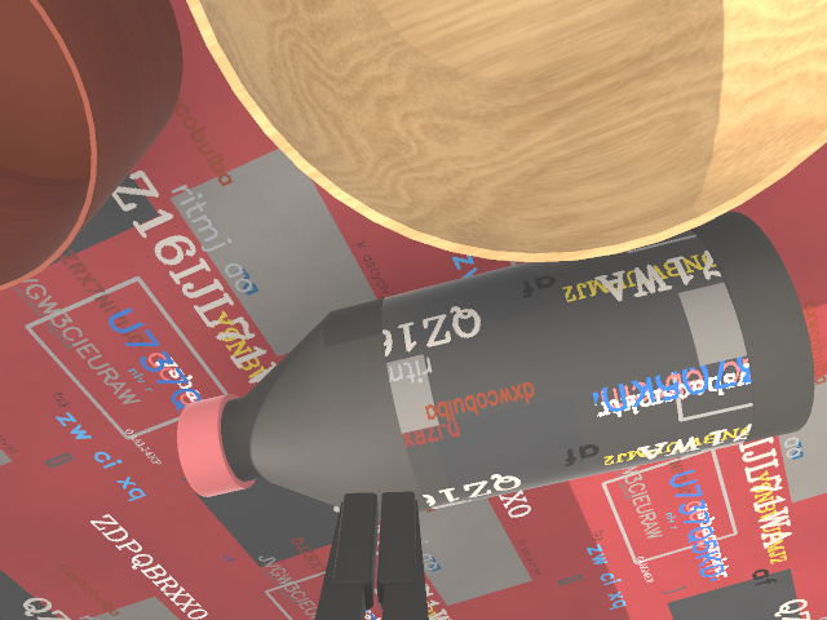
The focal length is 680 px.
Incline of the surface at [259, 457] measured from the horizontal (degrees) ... 33 degrees
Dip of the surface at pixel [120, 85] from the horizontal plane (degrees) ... 89 degrees
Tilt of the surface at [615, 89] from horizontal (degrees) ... 56 degrees
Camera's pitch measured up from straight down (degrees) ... 32 degrees
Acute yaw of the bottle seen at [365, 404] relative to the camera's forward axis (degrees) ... 78 degrees
